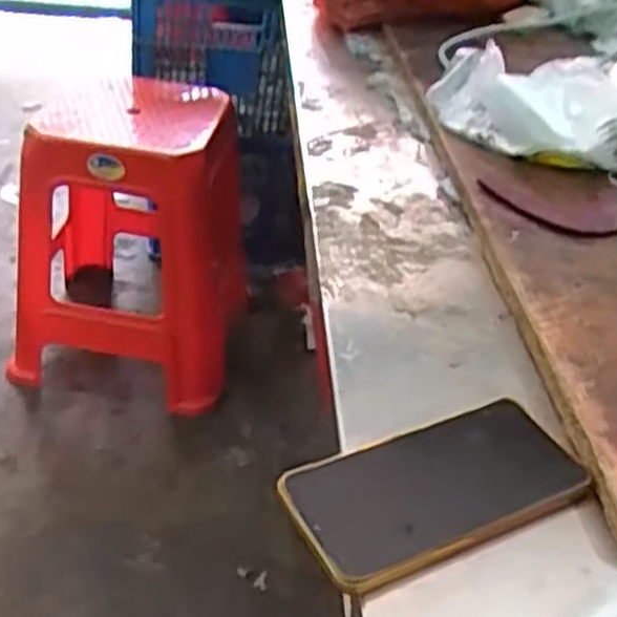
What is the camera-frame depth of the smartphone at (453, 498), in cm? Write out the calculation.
Edges: (306, 541), (548, 435)
True size parallel to the image plane ≈ 14.3 cm
Size in pixels = √((548 − 306)² + (541 − 435)²) = 264 px
Focal length ≈ 830 px
Distance = focal length × true size ÷ size in pixels = 830 × 14.3 ÷ 264 = 45.0 cm
